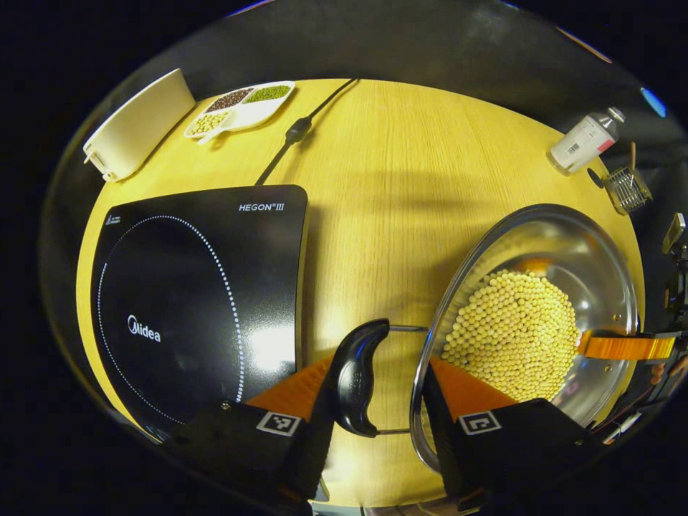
Prompt: Depth estimate for the black induction cooktop near x=194, y=301, please.
Response: 5.4 inches.

Prompt: Depth estimate for the surface at x=503, y=309, please.
Response: 6.4 inches.

Prompt: Depth estimate for the surface at x=383, y=99, please.
Response: 9.8 inches.

Prompt: Depth estimate for the surface at x=552, y=342, please.
Response: 5.8 inches.

Prompt: Depth estimate for the surface at x=322, y=218, please.
Response: 7.7 inches.

